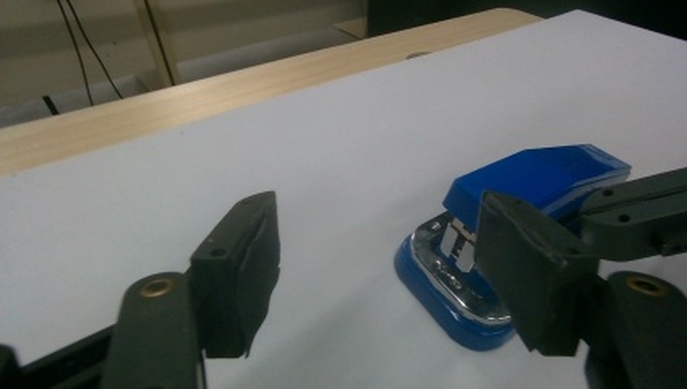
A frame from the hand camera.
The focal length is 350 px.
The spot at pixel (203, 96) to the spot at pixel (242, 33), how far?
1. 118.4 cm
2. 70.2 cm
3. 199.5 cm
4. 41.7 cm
1. 118.4 cm
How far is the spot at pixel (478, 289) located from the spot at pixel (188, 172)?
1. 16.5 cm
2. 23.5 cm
1. 16.5 cm
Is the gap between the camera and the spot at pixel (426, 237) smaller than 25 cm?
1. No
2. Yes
2. Yes
